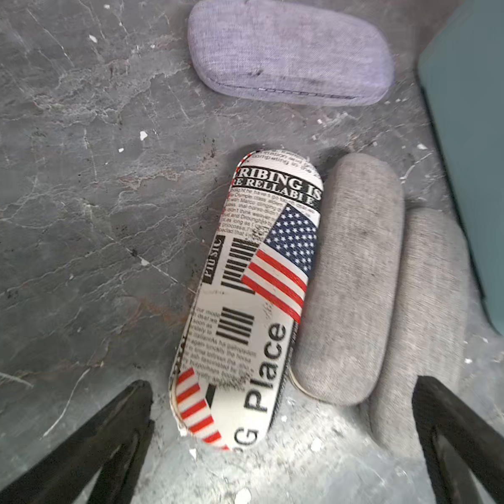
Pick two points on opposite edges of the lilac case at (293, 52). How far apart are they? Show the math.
Real size ≈ 15.7 cm
Edges: (188, 42), (393, 62)
Size in pixels = √((393 − 188)² + (62 − 42)²) = 206 px
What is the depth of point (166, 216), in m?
0.18
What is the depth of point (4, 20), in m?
0.17
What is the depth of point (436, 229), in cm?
20.9
